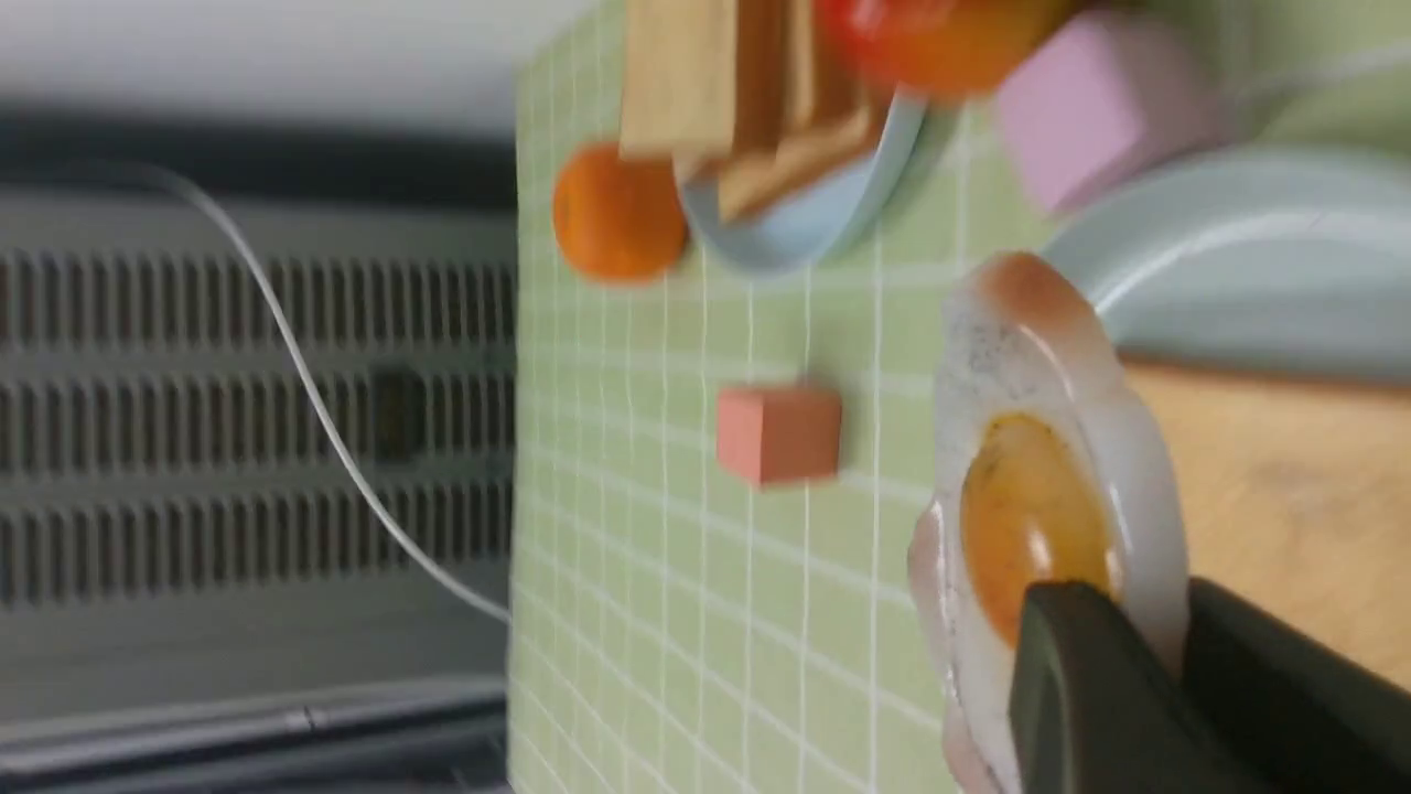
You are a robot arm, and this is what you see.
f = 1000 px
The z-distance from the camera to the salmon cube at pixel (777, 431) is 37.0 cm.
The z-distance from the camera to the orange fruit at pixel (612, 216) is 47.4 cm.
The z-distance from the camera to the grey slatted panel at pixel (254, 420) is 87.9 cm.
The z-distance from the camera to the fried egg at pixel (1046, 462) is 11.4 cm.
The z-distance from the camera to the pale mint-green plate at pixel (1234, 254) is 23.1 cm.
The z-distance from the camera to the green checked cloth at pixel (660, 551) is 54.3 cm.
